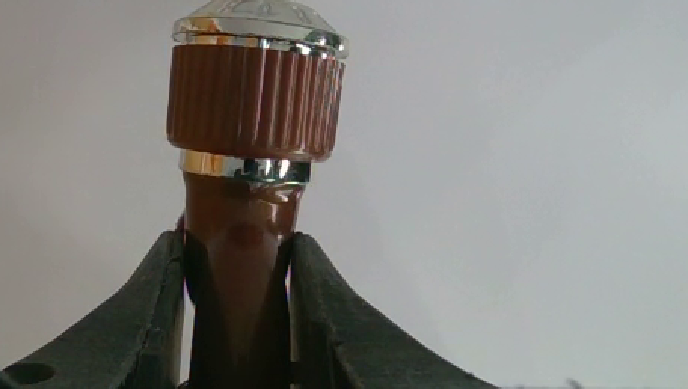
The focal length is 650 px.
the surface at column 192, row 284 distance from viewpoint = 129 millimeters
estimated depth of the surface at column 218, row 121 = 125 millimeters
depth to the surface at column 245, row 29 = 123 millimeters
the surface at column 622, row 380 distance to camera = 802 millimeters
